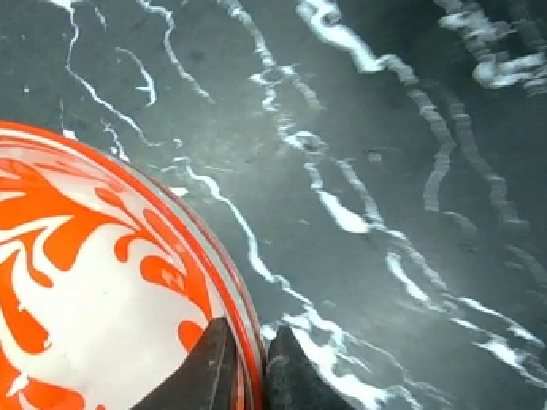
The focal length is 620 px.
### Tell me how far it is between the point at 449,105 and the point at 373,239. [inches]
2.8 inches.

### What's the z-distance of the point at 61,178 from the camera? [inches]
6.0 inches.

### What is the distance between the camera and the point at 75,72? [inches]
10.2 inches.

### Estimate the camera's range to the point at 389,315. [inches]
10.9 inches.

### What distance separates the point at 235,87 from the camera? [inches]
10.7 inches.

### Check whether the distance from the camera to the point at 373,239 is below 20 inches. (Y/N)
Y.

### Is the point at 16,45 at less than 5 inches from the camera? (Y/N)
N.

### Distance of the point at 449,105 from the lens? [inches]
11.4 inches.

